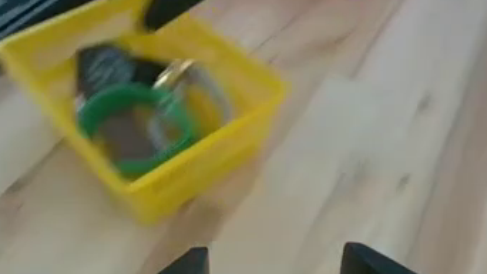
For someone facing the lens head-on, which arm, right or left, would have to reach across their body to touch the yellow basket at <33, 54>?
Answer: left
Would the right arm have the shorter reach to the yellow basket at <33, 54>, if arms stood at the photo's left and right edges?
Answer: no
